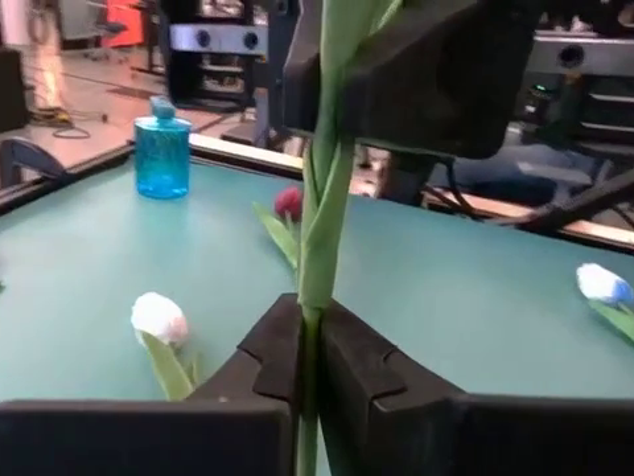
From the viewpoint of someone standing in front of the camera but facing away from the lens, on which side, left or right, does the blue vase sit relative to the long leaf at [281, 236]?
left
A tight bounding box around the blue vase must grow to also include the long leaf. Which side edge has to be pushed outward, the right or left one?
right
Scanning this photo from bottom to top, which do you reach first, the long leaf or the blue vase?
the long leaf
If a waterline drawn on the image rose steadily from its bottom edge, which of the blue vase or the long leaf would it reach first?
the long leaf
